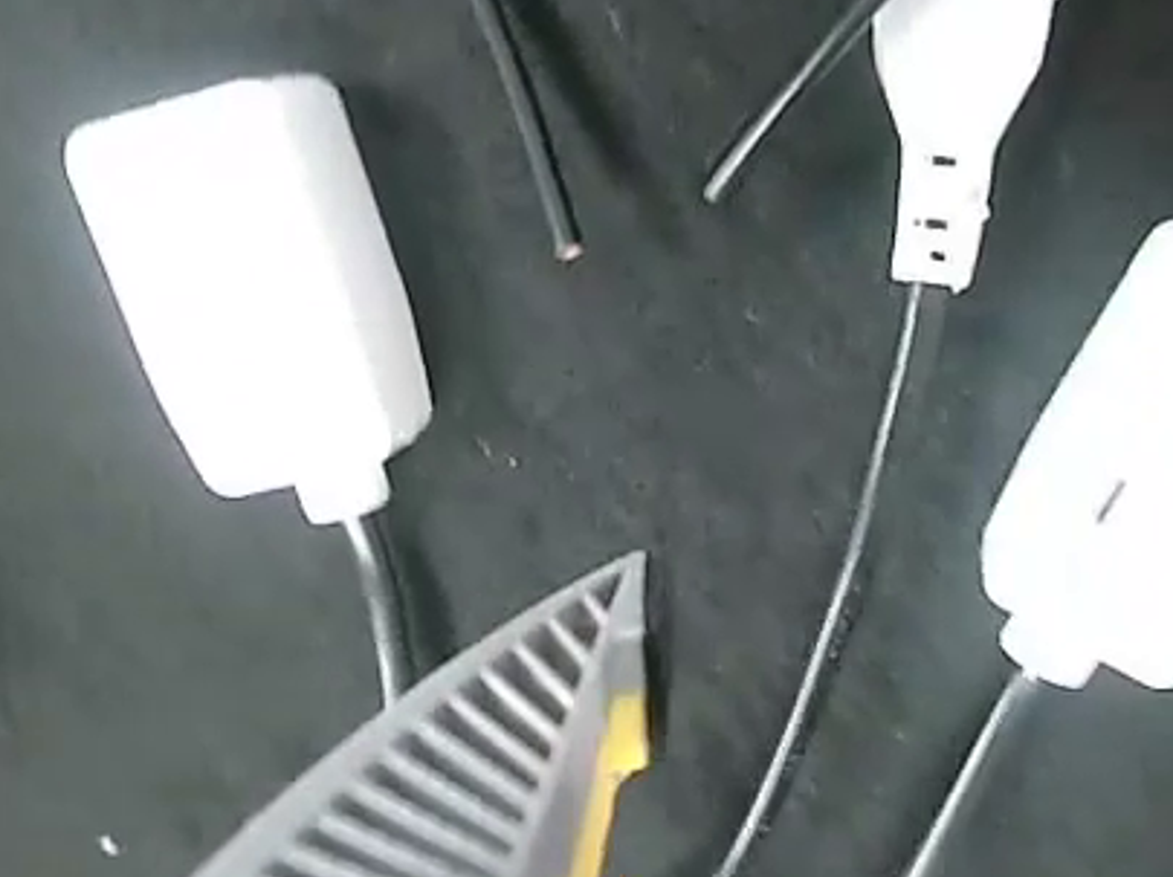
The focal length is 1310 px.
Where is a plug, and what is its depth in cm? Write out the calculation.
Position in the image: (963, 36)
Edge pixels: (871, 39), (1025, 92)
Span in the image = sqrt((1025 - 871)^2 + (92 - 39)^2) = 163 px
Physical span ≈ 1.9 cm
Distance from the camera = focal length * physical span / span in the image = 1310 * 1.9 / 163 = 15.3 cm
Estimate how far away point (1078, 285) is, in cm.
16.5
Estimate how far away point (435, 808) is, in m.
0.094
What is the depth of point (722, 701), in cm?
18.6
